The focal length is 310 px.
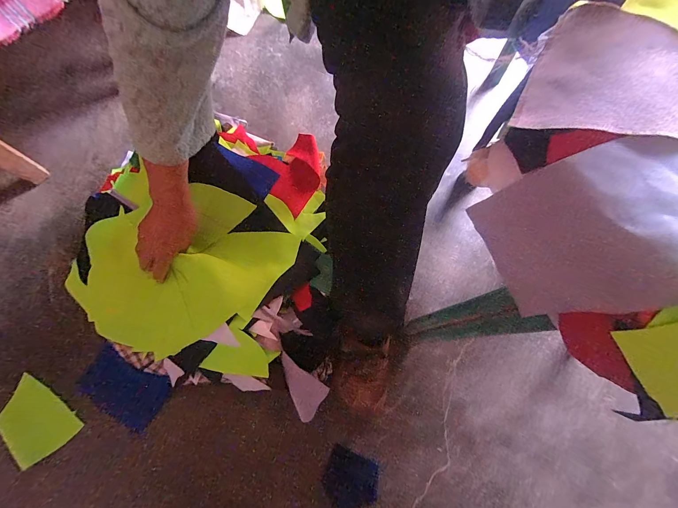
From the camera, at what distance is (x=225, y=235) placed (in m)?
0.520

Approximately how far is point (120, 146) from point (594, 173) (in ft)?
2.730

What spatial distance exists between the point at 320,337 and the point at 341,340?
3.5 centimetres

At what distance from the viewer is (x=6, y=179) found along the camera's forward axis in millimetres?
678

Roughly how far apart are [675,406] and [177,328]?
1.897ft

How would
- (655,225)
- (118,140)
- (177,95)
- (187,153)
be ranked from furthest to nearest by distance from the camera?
(118,140)
(187,153)
(177,95)
(655,225)

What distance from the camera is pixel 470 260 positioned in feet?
2.032

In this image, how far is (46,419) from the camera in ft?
1.696

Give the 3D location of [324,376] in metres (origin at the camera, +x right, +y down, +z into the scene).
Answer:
(-0.024, 0.201, 0.504)

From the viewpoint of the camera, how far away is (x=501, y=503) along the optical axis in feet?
1.659

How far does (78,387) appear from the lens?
1.812ft

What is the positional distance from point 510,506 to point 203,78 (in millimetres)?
764

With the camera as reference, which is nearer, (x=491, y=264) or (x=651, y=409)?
(x=651, y=409)

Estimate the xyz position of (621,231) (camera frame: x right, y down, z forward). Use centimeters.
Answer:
(15.8, -1.3, 17.2)

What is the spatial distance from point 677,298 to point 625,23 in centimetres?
18.0

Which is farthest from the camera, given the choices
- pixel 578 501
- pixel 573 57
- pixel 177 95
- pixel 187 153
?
pixel 578 501

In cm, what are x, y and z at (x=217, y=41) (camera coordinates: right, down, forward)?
(-12.8, -22.4, 32.4)

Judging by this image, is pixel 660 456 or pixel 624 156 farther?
pixel 660 456

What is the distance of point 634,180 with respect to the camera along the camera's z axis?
17.0cm

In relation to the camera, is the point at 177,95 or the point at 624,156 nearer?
the point at 624,156

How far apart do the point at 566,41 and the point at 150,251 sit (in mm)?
532

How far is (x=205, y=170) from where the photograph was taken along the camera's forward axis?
0.497 m

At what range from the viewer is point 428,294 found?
23.60 inches
